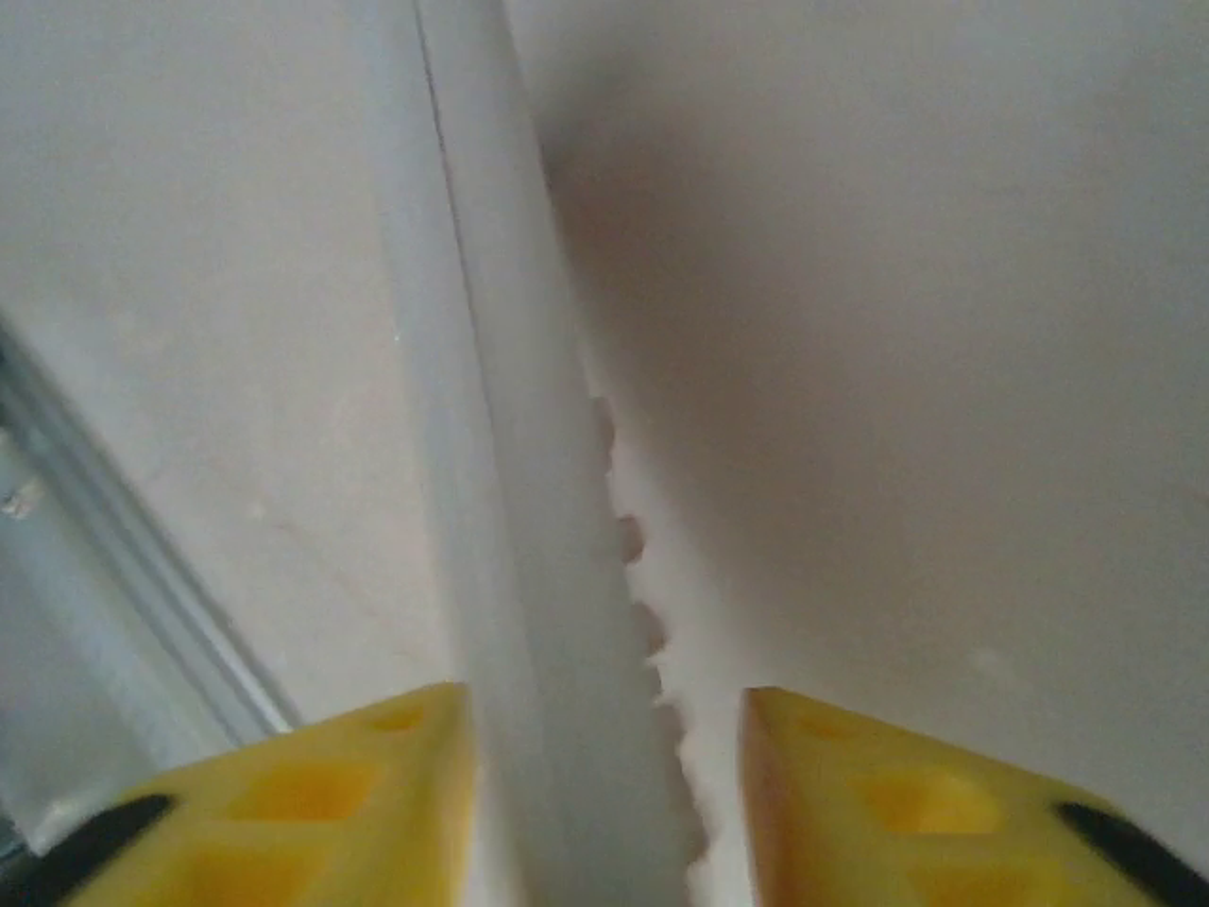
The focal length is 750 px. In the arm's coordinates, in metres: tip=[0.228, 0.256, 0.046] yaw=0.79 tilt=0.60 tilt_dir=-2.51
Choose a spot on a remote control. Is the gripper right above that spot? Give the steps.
Remote control: at (510, 567)
Spot straight below the gripper: (723, 602)
Offset right in the image ≈ -0.006 m
Offset up in the image ≈ 0.025 m
Image right, in the arm's axes = (cos(yaw), sin(yaw)) = (cos(0.79), sin(0.79)) = (0.704, 0.710)
Image up, in the arm's axes = (-sin(yaw), cos(yaw)) = (-0.710, 0.704)
Move = offset right × image right + offset up × image up = -0.006 × (0.704, 0.710) + 0.025 × (-0.710, 0.704) = (-0.022, 0.013) m
Goal = tip + move = (0.228, 0.256) + (-0.022, 0.013) = (0.206, 0.269) m
Distance to move = √((-0.022)² + 0.013²) = 0.026 m
Lined up (within 0.02 m)? 0.026 ≥ 0.02, so no
